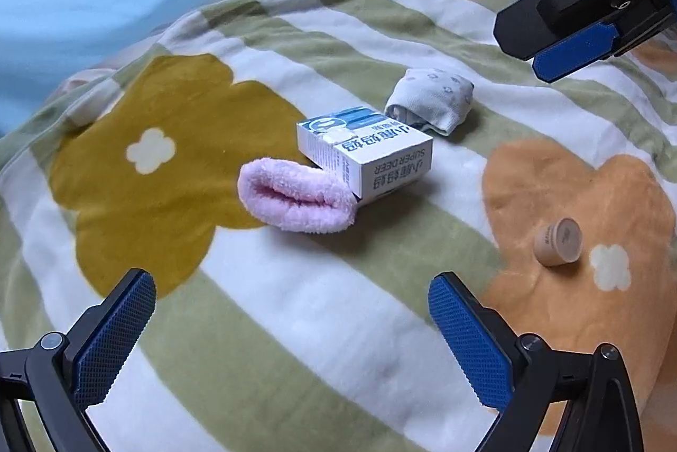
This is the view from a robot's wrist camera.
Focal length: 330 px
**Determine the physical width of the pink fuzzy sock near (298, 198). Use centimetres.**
My estimate is 4.3 centimetres.

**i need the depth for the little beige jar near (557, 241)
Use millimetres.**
Somewhere near 170 millimetres.

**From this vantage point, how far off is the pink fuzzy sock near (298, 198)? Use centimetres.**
It's 20.5 centimetres away.

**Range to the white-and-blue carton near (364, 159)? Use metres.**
Close to 0.192 metres.

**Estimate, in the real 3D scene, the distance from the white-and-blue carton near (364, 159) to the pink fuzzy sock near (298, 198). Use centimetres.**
roughly 4.8 centimetres

